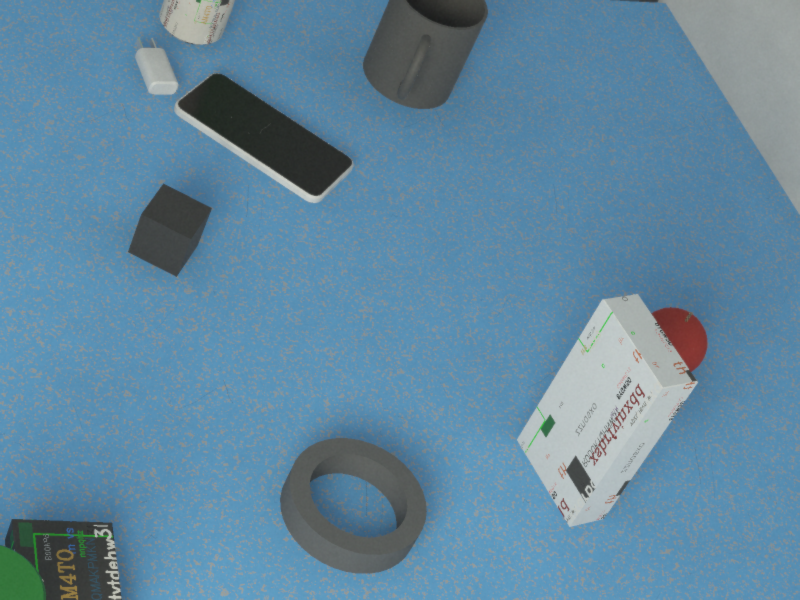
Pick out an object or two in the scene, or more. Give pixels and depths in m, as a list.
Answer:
- block [169,230]: 1.500 m
- box [605,409]: 1.432 m

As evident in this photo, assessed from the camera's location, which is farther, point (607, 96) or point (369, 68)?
point (607, 96)

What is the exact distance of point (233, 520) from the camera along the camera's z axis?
4.526 feet

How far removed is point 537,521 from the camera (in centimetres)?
148.1

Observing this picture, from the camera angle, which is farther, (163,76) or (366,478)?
(163,76)

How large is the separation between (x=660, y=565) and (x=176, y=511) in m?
0.390

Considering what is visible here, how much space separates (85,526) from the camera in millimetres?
1299

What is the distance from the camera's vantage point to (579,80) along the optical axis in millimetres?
1908

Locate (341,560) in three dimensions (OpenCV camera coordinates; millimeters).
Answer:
(-42, 188, 1374)

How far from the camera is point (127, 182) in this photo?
1.583 metres

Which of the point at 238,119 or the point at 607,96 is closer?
the point at 238,119

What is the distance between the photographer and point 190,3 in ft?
5.571

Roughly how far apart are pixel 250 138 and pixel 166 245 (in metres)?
0.188

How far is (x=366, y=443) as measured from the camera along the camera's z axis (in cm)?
144.2

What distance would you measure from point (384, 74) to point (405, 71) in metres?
0.024

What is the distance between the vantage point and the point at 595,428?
144.5cm

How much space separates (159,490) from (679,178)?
70.1cm

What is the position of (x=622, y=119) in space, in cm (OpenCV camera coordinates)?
(22.0, -17.9, 188.7)
